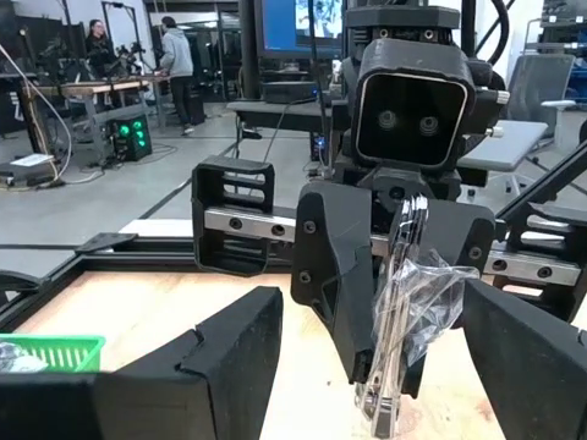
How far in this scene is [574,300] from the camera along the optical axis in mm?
165

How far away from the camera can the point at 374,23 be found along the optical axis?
0.676 feet

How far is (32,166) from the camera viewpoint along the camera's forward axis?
3.807m

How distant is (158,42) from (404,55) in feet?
18.639

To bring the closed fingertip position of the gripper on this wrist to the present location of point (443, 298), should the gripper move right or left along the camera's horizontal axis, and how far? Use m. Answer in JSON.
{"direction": "right", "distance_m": 0.023}

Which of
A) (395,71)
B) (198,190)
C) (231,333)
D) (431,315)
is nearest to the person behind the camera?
(231,333)

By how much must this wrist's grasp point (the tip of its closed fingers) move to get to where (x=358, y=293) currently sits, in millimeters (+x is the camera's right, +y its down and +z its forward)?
(1, 5, 24)

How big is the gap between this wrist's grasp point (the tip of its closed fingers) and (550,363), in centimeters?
5.0

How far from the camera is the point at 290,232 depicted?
7.26 inches

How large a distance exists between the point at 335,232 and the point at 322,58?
42.79 inches

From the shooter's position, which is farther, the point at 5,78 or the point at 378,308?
the point at 5,78

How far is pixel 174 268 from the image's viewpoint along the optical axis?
1.770ft

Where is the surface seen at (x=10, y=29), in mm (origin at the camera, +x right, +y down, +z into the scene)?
(-2565, -1735, 3895)

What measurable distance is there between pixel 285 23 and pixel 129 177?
3368 mm

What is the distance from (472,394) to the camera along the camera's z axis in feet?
1.043

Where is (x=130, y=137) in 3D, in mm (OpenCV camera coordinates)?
(-1758, -896, 4508)

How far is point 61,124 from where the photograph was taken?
4.087 meters

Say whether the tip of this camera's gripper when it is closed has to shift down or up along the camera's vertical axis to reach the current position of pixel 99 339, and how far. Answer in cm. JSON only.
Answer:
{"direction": "down", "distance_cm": 7.5}

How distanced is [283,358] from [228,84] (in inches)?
222.44

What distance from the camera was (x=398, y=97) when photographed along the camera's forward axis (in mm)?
167

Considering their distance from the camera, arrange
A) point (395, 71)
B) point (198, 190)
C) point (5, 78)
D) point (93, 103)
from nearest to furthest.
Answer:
1. point (395, 71)
2. point (198, 190)
3. point (5, 78)
4. point (93, 103)

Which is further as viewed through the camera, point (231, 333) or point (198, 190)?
point (198, 190)

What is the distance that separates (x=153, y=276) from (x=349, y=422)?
1.083ft

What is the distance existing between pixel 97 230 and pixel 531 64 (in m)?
3.387

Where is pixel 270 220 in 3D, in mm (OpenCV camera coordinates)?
(-10, 0, 186)

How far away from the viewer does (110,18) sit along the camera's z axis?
486.2 cm

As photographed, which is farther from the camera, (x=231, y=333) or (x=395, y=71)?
(x=395, y=71)
